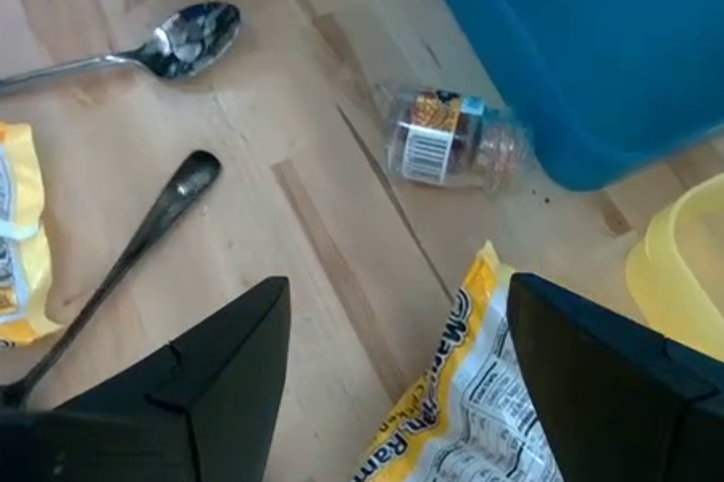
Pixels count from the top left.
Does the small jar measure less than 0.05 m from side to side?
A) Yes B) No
A
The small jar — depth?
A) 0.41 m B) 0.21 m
B
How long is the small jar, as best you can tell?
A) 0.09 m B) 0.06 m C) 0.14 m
B
